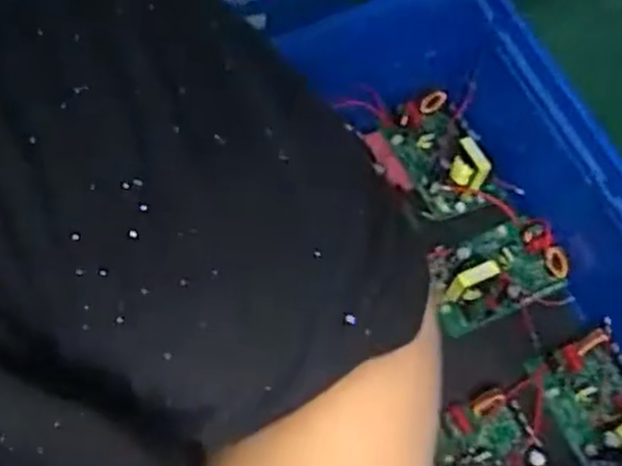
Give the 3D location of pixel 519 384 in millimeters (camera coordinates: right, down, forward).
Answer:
(206, 150, 764)

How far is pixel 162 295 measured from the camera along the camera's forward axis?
192mm

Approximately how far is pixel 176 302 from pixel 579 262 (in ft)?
2.315

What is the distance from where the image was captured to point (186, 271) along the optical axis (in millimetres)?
195

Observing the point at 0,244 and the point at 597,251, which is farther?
the point at 597,251

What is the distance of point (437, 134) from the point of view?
2.936ft

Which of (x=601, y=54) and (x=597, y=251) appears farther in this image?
(x=601, y=54)

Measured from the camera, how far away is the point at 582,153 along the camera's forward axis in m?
0.744

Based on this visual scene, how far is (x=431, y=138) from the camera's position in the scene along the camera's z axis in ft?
2.919

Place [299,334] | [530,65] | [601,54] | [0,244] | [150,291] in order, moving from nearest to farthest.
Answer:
[0,244] → [150,291] → [299,334] → [530,65] → [601,54]

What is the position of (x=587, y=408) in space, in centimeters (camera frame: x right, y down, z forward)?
(27.1, 17.2, 75.6)

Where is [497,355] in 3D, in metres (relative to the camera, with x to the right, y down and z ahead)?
(0.188, 0.124, 0.781)

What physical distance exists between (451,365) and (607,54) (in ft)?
2.710

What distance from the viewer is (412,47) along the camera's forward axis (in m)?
0.849

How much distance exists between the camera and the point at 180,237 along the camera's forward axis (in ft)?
0.621

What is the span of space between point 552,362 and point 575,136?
222 millimetres

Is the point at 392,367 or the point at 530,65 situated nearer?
the point at 392,367

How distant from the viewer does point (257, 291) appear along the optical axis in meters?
0.216

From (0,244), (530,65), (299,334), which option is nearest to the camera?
(0,244)

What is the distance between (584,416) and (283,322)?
61.2cm

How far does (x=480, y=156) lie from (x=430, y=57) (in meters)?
0.118

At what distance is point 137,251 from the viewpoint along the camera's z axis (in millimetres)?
181
